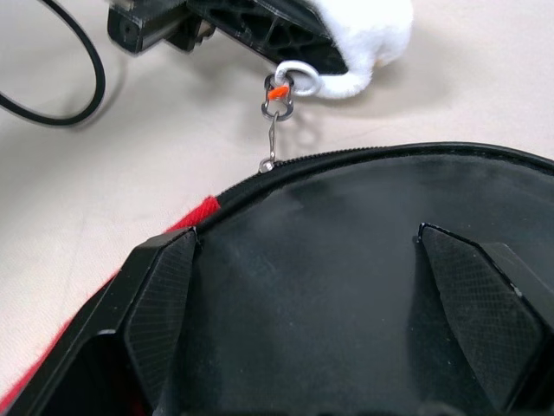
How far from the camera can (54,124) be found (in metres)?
0.156

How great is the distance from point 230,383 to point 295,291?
0.028 metres

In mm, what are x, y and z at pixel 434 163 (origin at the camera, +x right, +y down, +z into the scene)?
(57, -16, 121)

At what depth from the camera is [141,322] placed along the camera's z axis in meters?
0.064

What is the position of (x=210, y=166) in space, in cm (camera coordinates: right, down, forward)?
(-2.5, -1.7, 13.9)

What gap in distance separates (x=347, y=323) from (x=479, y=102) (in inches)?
5.00

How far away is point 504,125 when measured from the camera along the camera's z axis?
14.8 cm

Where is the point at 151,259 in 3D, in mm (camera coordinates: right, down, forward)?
(-26, 11, 73)

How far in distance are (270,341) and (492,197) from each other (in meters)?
0.085

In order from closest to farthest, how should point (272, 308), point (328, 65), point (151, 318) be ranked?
point (151, 318)
point (272, 308)
point (328, 65)

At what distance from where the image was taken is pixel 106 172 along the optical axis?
14.1 centimetres

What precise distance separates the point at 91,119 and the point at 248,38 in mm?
87

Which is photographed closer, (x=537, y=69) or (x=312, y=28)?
(x=312, y=28)

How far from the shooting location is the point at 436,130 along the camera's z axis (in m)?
0.147

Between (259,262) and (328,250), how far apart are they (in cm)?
2.1

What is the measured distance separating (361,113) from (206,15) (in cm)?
7.5

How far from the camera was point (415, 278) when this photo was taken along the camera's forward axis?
9.8 centimetres

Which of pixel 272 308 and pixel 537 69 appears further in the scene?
pixel 537 69

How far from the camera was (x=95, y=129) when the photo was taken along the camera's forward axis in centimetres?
15.8

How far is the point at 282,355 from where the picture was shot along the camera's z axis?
8.6cm

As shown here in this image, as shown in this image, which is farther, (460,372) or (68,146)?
(68,146)

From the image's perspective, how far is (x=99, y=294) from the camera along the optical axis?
0.071 meters

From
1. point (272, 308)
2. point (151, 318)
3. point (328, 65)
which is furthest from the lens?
point (328, 65)
